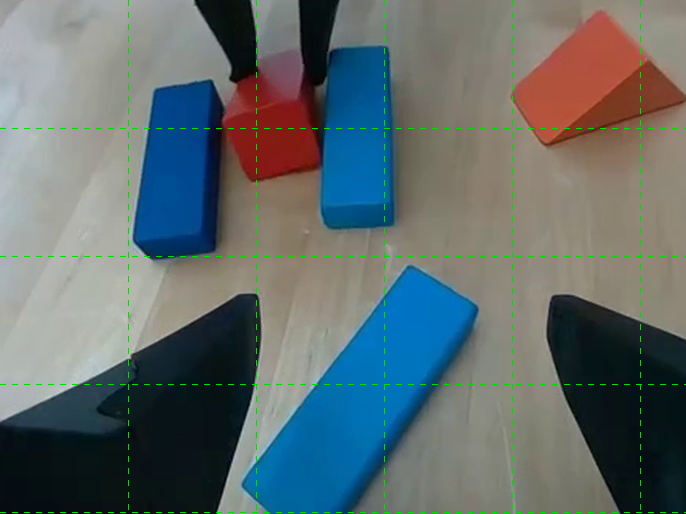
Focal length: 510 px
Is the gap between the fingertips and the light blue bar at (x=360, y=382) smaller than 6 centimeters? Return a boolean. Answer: True
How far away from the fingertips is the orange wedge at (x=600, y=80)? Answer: roughly 12.3 centimeters
